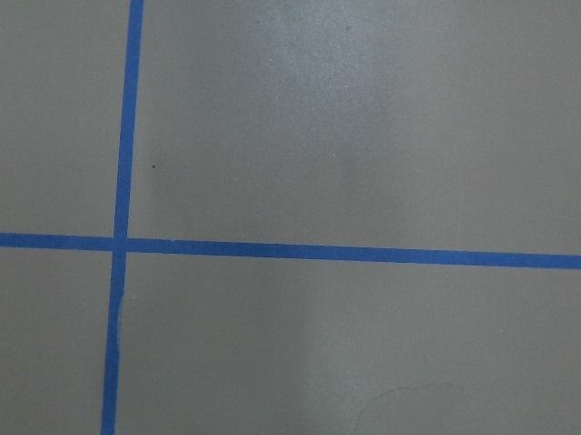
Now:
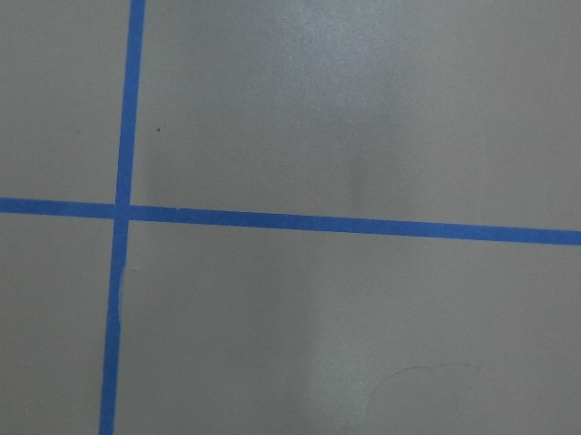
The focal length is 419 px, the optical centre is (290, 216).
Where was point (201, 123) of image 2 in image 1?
[194, 159]
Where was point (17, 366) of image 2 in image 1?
[21, 394]
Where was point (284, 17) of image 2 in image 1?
[270, 59]
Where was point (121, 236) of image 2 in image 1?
[119, 268]
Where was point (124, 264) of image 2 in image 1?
[122, 294]
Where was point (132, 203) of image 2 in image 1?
[129, 236]
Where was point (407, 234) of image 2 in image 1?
[390, 260]
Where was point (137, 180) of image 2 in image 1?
[134, 214]
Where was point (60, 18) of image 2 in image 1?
[60, 64]
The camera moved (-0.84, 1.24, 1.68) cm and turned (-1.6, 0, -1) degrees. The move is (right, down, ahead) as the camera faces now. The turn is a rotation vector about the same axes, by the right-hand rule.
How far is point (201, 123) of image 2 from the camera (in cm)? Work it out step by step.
Same point in image 1: (194, 159)
Lens distortion: small
Corrected for the turn = (194, 159) rotated by (1.6, 0, 1) degrees = (195, 145)
Parallax in y = 145 - 123 = 22 px
Pixels from centre = 145 - 216 = -71 px
Depth = (focal length * move down - pixels from centre * move ahead) / parallax = (419 * 1.24 - (-71) * 1.68) / 22 = (519.56 - (-119.28)) / 22 = 638.84 / 22 = 29.0 cm
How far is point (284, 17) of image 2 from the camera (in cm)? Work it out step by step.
Same point in image 1: (270, 59)
Lens distortion: small
Corrected for the turn = (270, 59) rotated by (1.6, 0, 1) degrees = (273, 45)
Parallax in y = 45 - 17 = 28 px
Pixels from centre = 45 - 216 = -171 px
Depth = (focal length * move down - pixels from centre * move ahead) / parallax = (419 * 1.24 - (-171) * 1.68) / 28 = (519.56 - (-287.28)) / 28 = 806.84 / 28 = 28.8 cm
